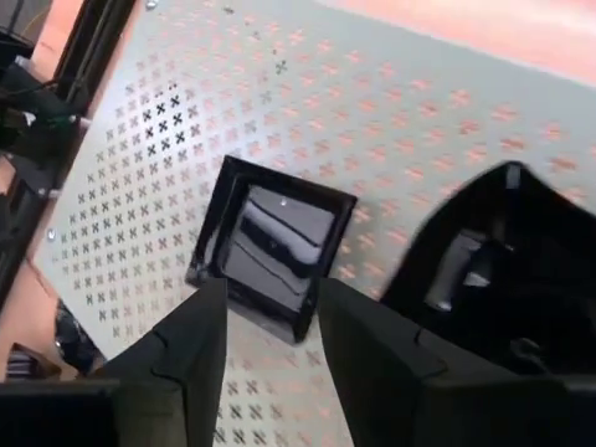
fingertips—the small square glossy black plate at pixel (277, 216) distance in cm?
6.8 cm
